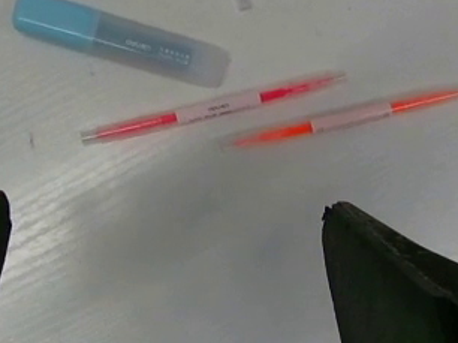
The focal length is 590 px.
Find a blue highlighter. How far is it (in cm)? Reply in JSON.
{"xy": [57, 20], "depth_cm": 31.5}
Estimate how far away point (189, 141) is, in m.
0.33
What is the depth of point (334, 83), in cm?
34.1
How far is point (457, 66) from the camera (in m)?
0.35
